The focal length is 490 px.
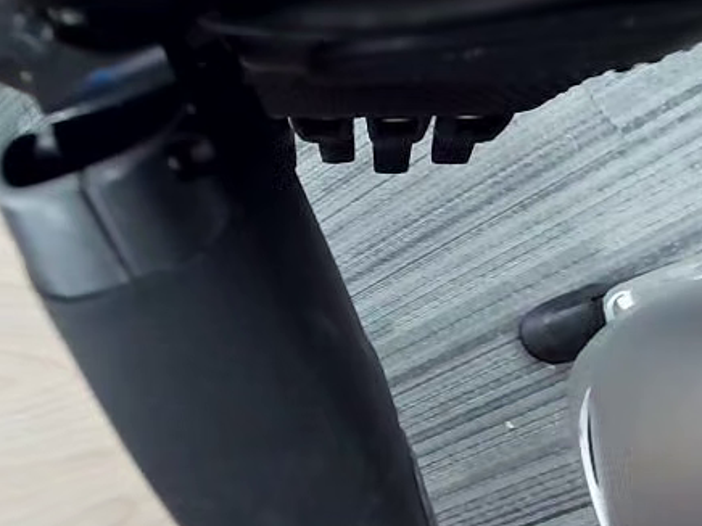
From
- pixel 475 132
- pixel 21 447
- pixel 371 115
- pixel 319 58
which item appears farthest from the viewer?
pixel 21 447

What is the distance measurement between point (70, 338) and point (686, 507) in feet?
0.562

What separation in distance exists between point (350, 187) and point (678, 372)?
54.4 centimetres

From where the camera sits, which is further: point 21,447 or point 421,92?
point 21,447

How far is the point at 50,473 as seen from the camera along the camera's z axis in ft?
1.427

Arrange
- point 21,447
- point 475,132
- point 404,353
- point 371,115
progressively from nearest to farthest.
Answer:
point 371,115 → point 475,132 → point 21,447 → point 404,353

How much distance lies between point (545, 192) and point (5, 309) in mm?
589

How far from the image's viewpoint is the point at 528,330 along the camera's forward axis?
573mm

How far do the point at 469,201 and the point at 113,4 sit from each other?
601 millimetres

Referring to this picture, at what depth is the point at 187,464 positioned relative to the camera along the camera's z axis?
64mm

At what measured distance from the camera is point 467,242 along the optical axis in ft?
2.029

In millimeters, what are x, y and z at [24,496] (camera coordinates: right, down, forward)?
(-269, 192, 409)

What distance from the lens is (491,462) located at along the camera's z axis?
59.8 cm

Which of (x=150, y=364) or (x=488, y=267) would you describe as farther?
(x=488, y=267)

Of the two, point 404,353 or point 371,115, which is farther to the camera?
point 404,353

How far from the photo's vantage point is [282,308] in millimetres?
62

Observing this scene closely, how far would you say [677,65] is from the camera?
54.0 centimetres

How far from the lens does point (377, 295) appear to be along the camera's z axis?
0.660 meters

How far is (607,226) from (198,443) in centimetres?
58.9

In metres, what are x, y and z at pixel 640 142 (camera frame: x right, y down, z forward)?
(0.326, -0.137, 0.550)

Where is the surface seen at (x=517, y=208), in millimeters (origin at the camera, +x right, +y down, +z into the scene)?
(203, -68, 597)

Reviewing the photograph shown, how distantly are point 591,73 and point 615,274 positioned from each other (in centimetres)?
56.0

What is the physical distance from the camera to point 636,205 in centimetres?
55.0
